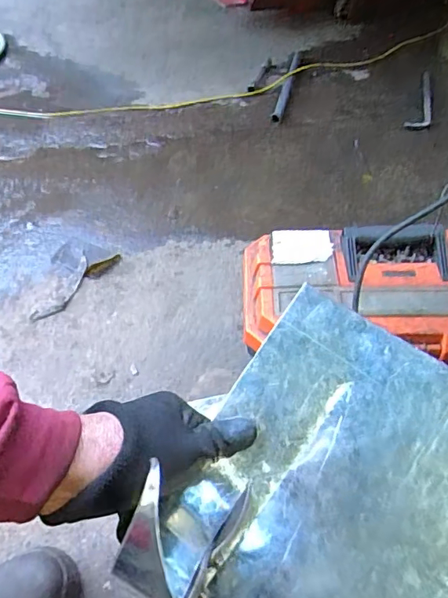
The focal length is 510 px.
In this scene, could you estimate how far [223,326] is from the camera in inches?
34.00

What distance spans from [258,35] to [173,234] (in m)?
0.848

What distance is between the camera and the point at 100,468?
0.986 feet

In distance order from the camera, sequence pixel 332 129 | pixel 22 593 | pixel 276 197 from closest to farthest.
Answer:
pixel 22 593, pixel 276 197, pixel 332 129

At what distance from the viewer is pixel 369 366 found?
0.383 m

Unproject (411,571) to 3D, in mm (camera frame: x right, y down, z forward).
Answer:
(123, 179, 339)

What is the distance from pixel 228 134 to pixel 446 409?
100.7 centimetres

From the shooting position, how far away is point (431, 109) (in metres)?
1.267

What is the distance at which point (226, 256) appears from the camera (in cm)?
98.2

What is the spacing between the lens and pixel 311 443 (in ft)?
1.232

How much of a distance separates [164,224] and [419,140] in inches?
25.60

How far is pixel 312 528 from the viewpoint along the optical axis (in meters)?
0.358

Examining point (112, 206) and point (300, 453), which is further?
point (112, 206)

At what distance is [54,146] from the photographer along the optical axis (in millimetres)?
1244

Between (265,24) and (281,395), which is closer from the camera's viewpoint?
(281,395)

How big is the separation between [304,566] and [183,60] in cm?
148.2

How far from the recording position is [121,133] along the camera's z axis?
125.3 cm

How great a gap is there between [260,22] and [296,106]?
42.9 centimetres

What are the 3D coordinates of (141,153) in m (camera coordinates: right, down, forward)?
(-0.194, -0.343, 1.210)

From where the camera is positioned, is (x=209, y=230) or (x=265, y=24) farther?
(x=265, y=24)

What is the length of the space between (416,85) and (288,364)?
1.168 meters

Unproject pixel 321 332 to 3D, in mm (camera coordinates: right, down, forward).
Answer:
(74, 26, 395)

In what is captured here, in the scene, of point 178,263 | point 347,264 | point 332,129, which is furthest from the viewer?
point 332,129
